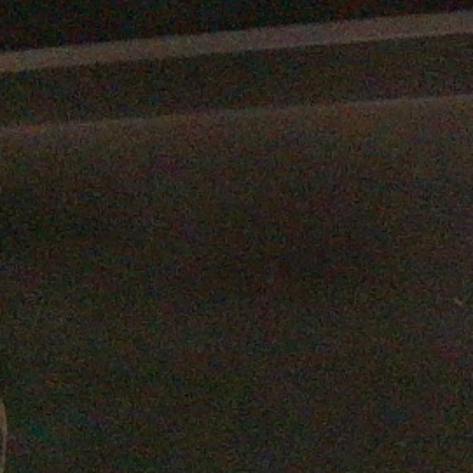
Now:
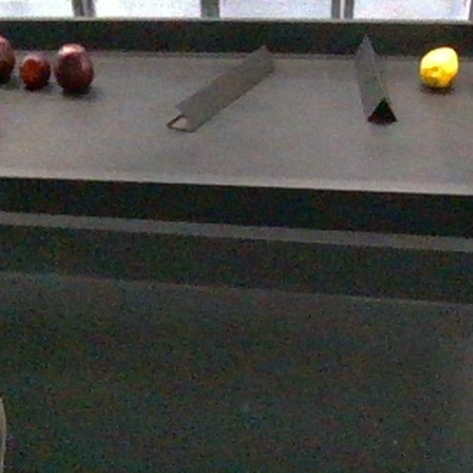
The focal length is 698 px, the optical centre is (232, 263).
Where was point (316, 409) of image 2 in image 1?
[357, 271]
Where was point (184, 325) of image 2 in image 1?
[179, 175]
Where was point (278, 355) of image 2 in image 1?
[300, 201]
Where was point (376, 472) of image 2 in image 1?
[438, 348]
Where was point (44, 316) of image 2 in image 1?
[8, 189]
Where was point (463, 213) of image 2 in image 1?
out of view
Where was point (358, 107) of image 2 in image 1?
out of view
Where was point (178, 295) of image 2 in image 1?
[166, 134]
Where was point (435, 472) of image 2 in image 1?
out of view
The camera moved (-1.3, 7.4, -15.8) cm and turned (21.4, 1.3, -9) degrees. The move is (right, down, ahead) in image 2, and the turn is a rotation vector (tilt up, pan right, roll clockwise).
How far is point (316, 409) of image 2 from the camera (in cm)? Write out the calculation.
Same point in image 1: (357, 271)
Lens distortion: small
Without the rotation = (357, 271) rotated by (-21.4, -1.3, 9) degrees = (326, 565)
Shift in y = 565 − 409 = 156 px
Pixels from centre = 565 − 263 = 302 px
Depth = (focal length × move down − pixels from centre × move ahead) / shift = (698 × 7.4 − 302 × (-15.8)) / 156 = (5165.2 − (-4771.6)) / 156 = 9936.8 / 156 = 63.7 cm
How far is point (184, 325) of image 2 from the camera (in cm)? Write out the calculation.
Same point in image 1: (179, 175)
Lens distortion: small
Without the rotation = (179, 175) rotated by (-21.4, -1.3, 9) degrees = (155, 430)
Shift in y = 430 − 325 = 105 px
Pixels from centre = 430 − 263 = 167 px
Depth = (focal length × move down − pixels from centre × move ahead) / shift = (698 × 7.4 − 167 × (-15.8)) / 105 = (5165.2 − (-2638.6)) / 105 = 7803.8 / 105 = 74.3 cm
